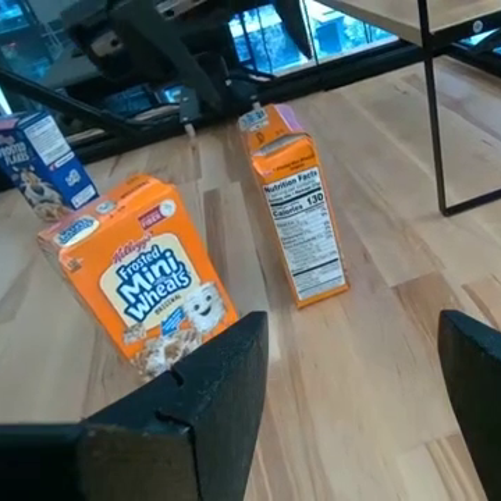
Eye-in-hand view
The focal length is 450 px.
What's the forward offset of the orange box near [277, 141] from the fingertips along the tool axis? Roughly is fine.
~0.17 metres
Which vertical way does the arm shift, in its camera's picture, to aim straight at the orange box near [277, 141]?
up
To get my fingers lined up with the orange box near [277, 141], which way and how far do I move sideways? Roughly is fine.
0.03 metres left
